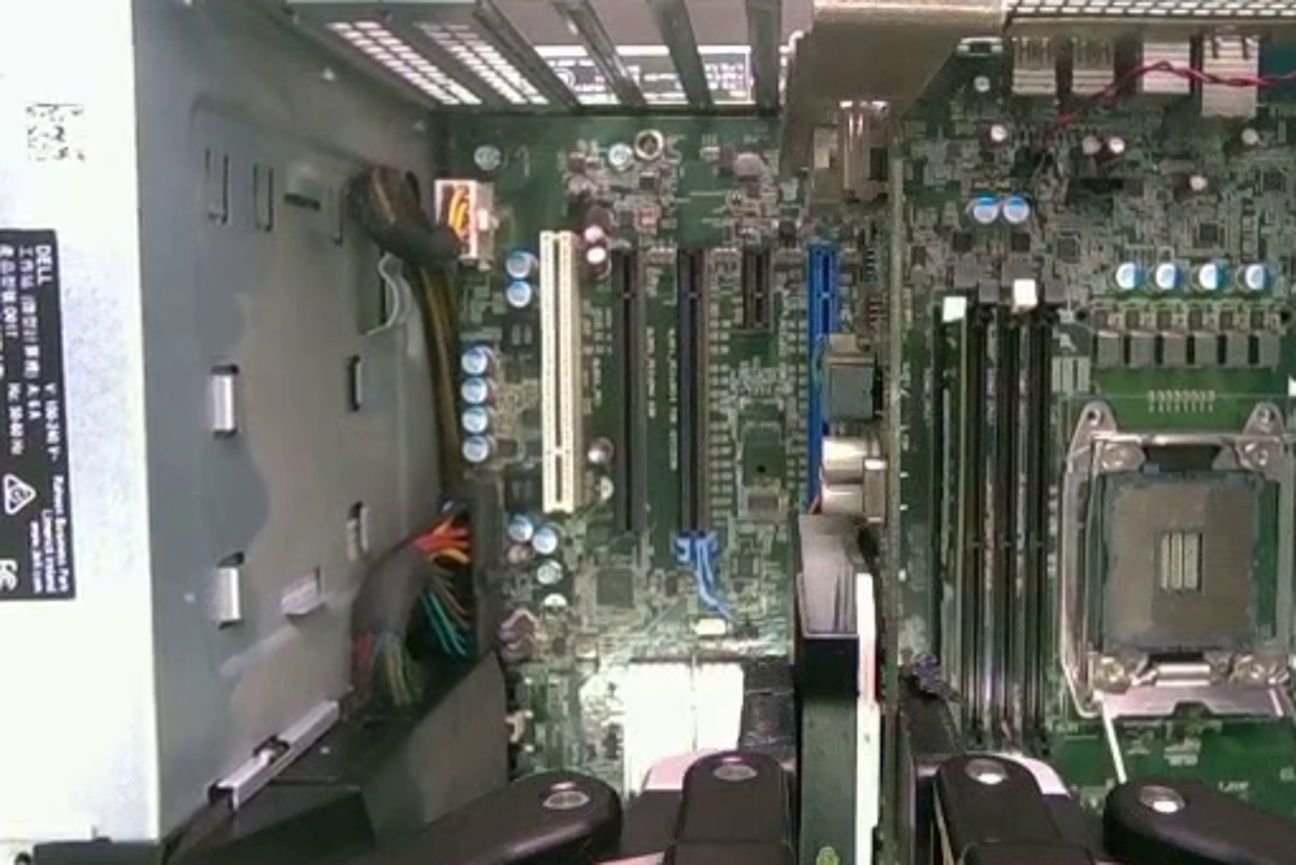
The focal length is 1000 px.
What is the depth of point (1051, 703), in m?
0.324
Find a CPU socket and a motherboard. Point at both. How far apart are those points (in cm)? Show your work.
CPU socket: pixel (1180, 521), depth: about 32.2 cm
Motherboard: pixel (1112, 356), depth: about 31.5 cm
Offset in the image plane: about 5.8 cm
Depth offset = 32.2 - 31.5 = 0.7 cm
Total distance = sqrt(offset in the image plane^2 + depth offset^2) = sqrt(5.8^2 + 0.7^2) = 5.8 cm
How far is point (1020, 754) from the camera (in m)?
0.322
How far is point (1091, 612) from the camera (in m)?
0.323
